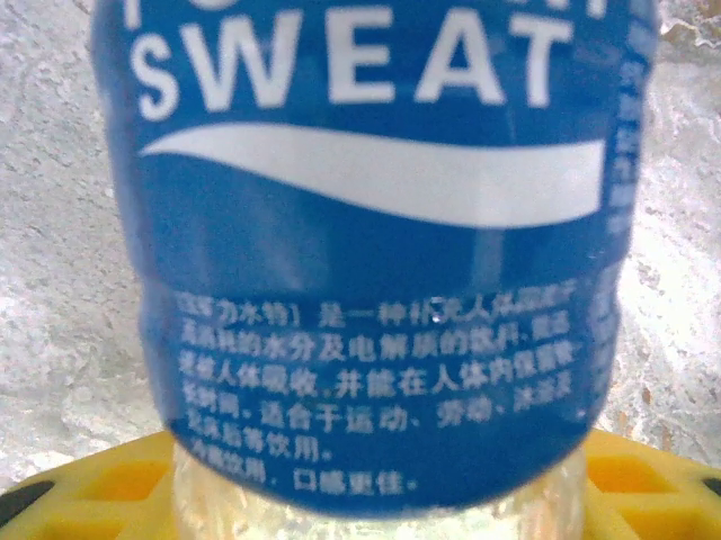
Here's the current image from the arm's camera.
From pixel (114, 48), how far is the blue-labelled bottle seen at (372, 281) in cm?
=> 4.3 centimetres
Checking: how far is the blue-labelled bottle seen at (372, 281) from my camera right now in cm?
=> 4.9 centimetres
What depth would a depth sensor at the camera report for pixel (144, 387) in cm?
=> 10.0 centimetres
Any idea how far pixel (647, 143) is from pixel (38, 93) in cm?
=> 12.9 centimetres
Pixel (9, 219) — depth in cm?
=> 9.0 centimetres
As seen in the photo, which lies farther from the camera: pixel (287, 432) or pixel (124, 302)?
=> pixel (124, 302)
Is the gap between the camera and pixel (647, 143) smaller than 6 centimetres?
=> no
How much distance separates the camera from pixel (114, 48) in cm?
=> 5.4 centimetres
